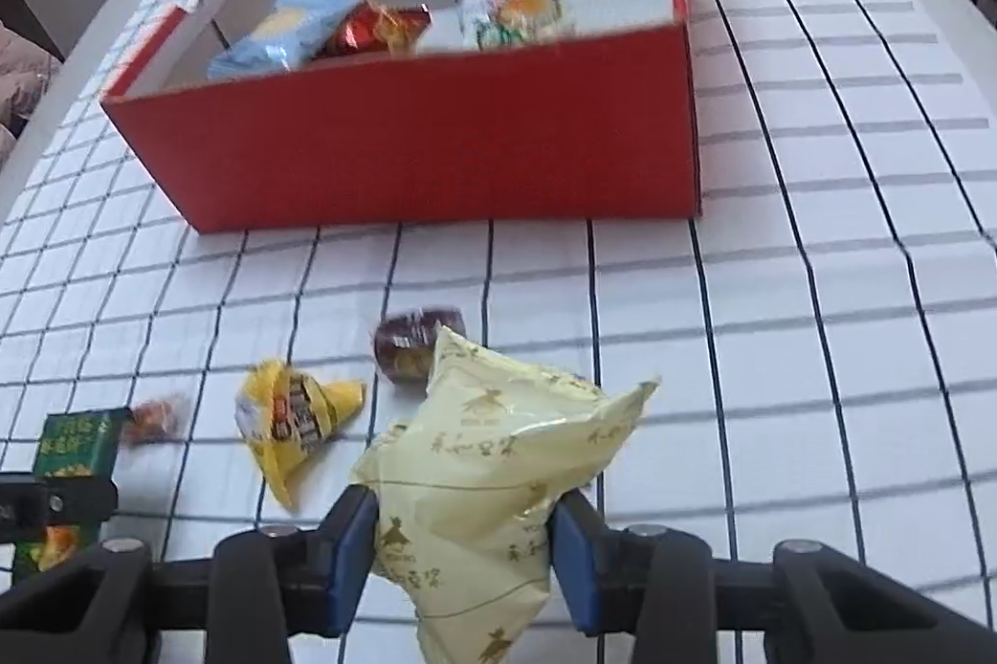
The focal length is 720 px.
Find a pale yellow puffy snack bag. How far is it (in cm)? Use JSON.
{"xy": [470, 478], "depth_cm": 12.9}
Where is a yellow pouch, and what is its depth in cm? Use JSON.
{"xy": [289, 414], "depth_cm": 28.2}
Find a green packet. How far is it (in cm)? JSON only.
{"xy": [77, 444], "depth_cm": 26.1}
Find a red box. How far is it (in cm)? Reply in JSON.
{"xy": [582, 124], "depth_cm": 27.7}
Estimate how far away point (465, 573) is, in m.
0.13
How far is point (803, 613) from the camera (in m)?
0.07
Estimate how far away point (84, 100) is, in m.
0.57
